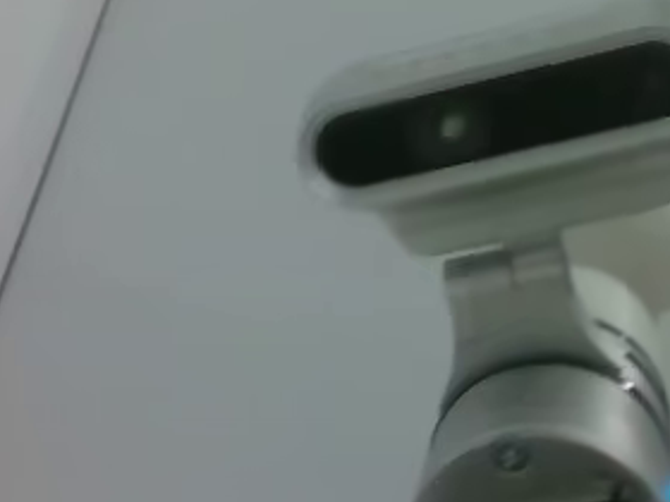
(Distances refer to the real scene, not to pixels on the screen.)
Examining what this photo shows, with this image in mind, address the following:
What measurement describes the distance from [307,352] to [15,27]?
0.788ft

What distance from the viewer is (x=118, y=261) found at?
2.837 feet

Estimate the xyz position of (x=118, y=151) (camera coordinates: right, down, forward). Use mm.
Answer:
(-128, -59, 878)

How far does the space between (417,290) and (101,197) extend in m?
0.197

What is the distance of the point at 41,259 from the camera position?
2.868ft

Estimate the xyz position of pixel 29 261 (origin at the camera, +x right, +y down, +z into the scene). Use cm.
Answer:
(-17.8, 0.6, 87.5)

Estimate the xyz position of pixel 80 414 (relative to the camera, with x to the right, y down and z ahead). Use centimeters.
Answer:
(-14.4, 9.3, 85.1)

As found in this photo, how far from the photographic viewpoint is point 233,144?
865mm

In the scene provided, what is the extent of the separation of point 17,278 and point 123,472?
0.132 meters

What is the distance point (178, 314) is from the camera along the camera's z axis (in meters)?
0.851

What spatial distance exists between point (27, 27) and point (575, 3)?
0.311 m

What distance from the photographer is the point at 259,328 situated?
84.1 cm

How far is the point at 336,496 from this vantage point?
2.673 ft

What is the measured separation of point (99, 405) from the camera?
84.9 centimetres

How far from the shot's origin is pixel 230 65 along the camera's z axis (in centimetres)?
87.5

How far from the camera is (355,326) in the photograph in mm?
831

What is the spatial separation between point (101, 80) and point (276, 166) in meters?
0.122
